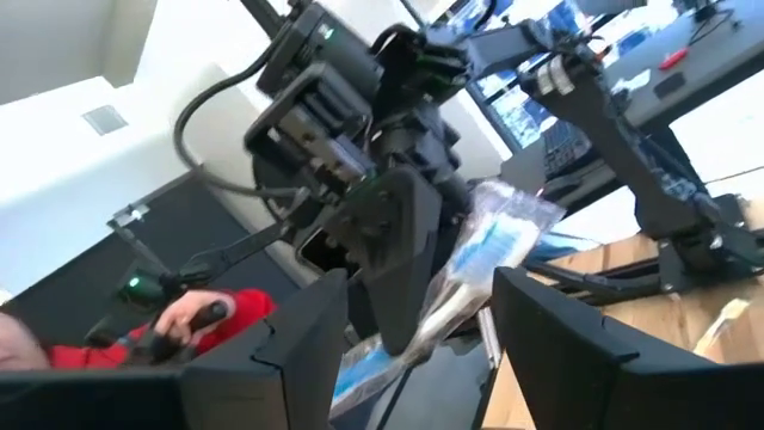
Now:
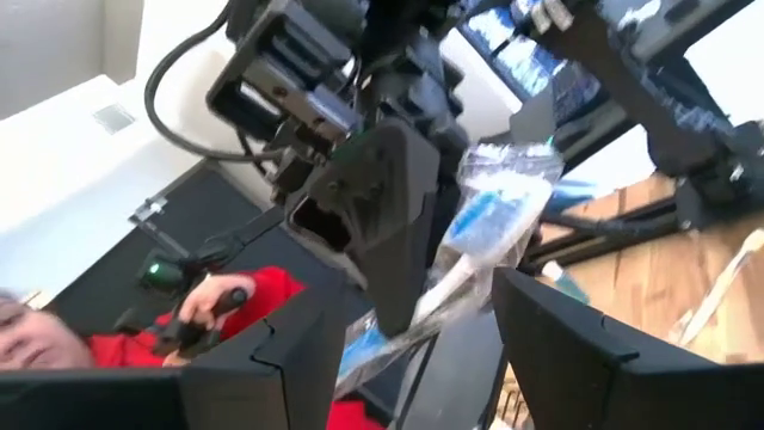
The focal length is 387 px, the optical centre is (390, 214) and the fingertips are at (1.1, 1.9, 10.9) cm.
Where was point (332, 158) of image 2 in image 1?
[347, 197]
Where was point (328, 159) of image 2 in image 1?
[343, 198]
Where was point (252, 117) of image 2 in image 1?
[278, 157]
